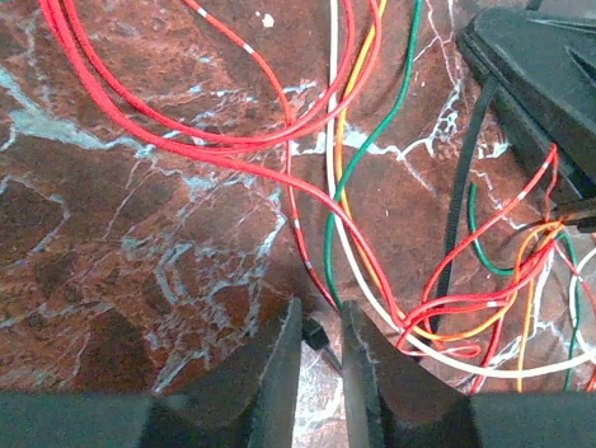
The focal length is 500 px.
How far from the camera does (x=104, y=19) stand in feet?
0.395

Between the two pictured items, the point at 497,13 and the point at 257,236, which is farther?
the point at 497,13

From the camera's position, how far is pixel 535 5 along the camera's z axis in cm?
21.4

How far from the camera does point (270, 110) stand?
0.145 meters

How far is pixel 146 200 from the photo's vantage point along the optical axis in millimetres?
126

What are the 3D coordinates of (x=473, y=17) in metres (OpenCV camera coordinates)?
(0.068, -0.080, 0.192)

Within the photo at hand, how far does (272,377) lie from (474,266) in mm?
133

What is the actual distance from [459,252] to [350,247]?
56 millimetres

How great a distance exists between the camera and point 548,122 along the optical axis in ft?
0.567

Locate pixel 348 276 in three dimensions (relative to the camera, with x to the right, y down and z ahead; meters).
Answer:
(0.017, 0.017, 0.162)

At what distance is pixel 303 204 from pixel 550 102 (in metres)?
0.093

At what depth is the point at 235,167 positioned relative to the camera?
4.67 inches

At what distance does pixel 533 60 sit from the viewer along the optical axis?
172 millimetres

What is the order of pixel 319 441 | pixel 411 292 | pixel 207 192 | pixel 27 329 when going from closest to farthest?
1. pixel 27 329
2. pixel 207 192
3. pixel 319 441
4. pixel 411 292

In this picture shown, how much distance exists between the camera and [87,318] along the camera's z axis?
119 millimetres

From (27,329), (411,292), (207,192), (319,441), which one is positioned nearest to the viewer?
(27,329)

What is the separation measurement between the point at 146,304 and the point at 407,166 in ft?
0.327

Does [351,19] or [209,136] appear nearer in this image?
[209,136]

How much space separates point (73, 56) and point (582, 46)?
0.163 m

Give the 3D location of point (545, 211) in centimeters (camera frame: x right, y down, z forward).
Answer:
(11.1, -0.5, 21.8)

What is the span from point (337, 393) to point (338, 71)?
0.334 ft

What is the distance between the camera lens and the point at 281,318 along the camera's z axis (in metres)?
0.125

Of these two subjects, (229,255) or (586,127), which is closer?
(229,255)
